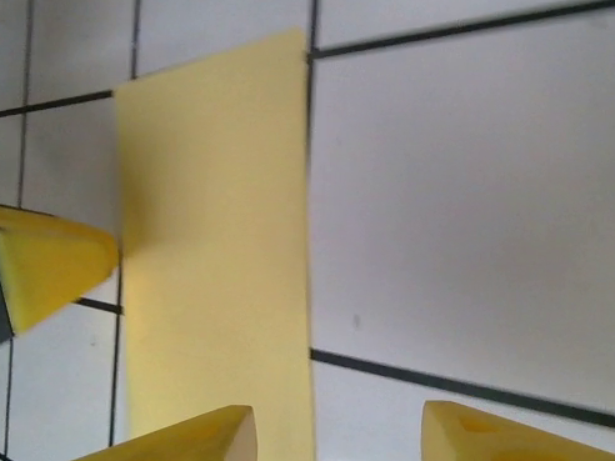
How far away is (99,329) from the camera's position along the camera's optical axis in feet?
0.77

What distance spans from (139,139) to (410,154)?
0.13 metres

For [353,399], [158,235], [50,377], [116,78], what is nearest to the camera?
[353,399]

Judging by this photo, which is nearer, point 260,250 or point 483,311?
point 483,311

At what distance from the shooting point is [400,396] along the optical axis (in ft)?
0.47

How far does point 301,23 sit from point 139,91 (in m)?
0.09

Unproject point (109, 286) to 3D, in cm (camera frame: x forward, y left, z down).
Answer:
(23.1, 9.2, 2.6)

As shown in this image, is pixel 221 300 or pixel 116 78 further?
pixel 116 78

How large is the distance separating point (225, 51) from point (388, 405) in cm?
14.2

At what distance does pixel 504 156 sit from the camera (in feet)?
0.42

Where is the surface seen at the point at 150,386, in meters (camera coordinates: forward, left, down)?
(0.210, 0.067, 0.067)

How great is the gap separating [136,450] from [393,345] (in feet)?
0.29

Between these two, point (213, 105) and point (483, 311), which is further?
point (213, 105)

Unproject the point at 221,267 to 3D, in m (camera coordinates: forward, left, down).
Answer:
(0.188, 0.032, 0.014)

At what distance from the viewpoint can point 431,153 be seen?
14.2 cm

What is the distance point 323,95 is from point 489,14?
0.184 feet

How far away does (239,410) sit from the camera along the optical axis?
0.09 meters

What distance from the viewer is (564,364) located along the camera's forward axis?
0.388 feet

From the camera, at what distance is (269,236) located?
0.18 metres

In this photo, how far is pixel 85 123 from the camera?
24.8 cm

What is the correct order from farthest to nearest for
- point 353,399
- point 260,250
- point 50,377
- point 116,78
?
point 50,377 > point 116,78 > point 260,250 > point 353,399

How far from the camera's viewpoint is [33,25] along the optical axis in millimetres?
284

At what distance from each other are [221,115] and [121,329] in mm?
107
